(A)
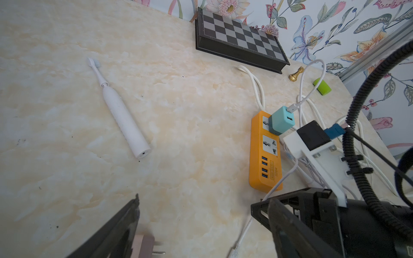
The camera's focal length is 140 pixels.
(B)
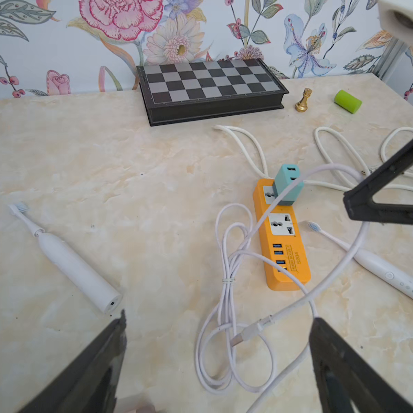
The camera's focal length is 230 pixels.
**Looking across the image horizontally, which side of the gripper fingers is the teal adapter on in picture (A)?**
Right

